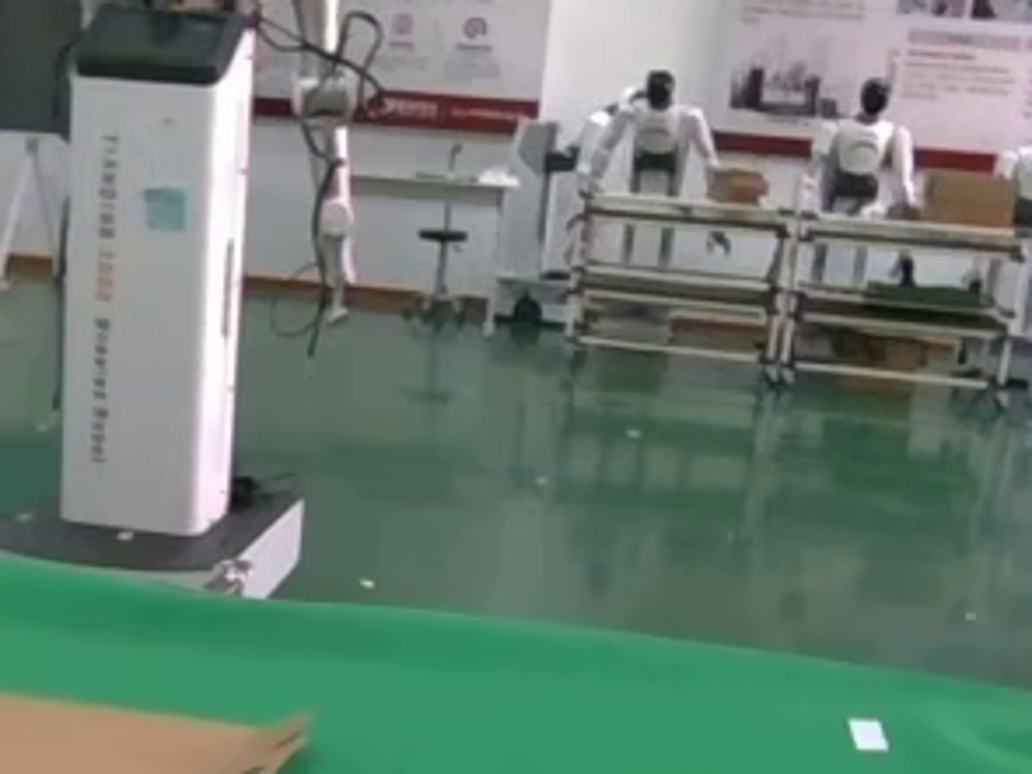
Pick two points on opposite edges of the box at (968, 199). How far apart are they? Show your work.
Physical size ≈ 37.3 cm
Endpoints: (924, 195), (1011, 203)
Size in the image = √((1011 − 924)² + (203 − 195)²) = 87 px
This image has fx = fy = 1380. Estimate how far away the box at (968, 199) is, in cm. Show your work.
Distance = focal length × physical size / size in the image = 1380 × 37.3 / 87 = 591.7 cm
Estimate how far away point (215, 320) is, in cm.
253.7
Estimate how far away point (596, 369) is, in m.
5.943
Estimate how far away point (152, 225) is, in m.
2.459
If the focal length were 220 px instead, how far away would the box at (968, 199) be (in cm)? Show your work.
Distance = focal length × physical size / size in the image = 220 × 37.3 / 87 = 94.3 cm
